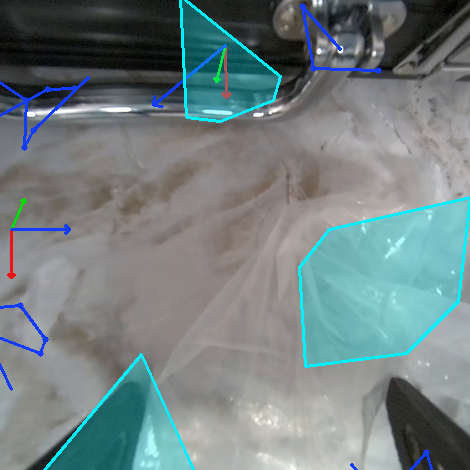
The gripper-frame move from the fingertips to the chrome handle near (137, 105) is 4 cm left, 9 cm up and 3 cm forward.
